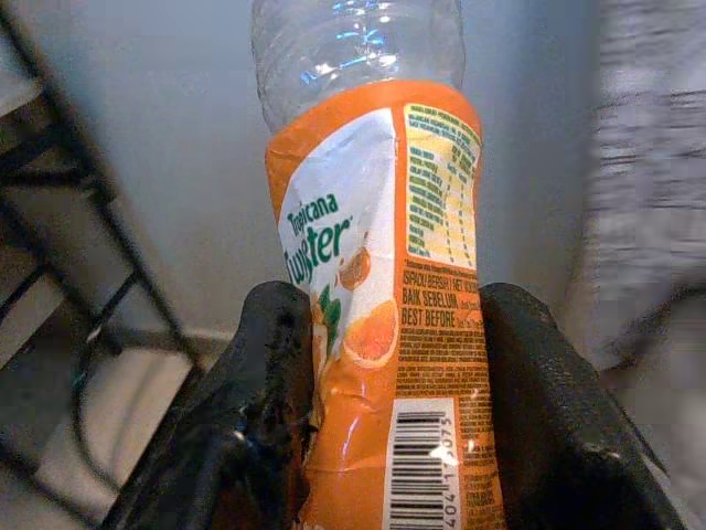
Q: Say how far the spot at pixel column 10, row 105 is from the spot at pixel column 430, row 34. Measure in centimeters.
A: 60.5 cm.
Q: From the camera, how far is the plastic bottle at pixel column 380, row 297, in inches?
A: 2.9 in.
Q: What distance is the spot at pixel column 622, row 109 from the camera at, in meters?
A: 0.266 m.
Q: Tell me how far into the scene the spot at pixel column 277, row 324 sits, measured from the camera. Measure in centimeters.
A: 7.6 cm.
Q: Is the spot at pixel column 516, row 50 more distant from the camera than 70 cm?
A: No.
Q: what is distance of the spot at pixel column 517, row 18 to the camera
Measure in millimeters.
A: 434 mm.
